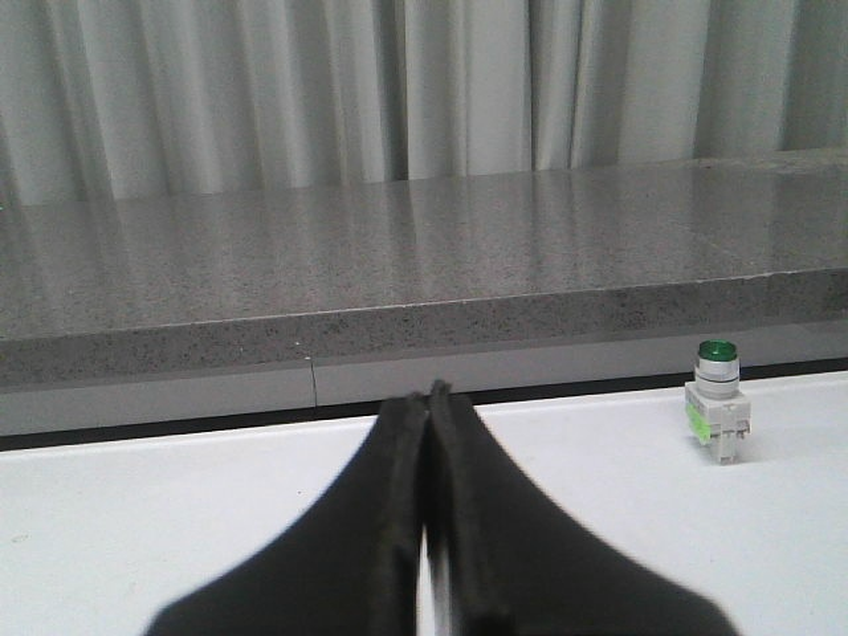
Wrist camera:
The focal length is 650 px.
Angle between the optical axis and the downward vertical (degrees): 69°
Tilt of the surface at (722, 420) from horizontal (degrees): 90°
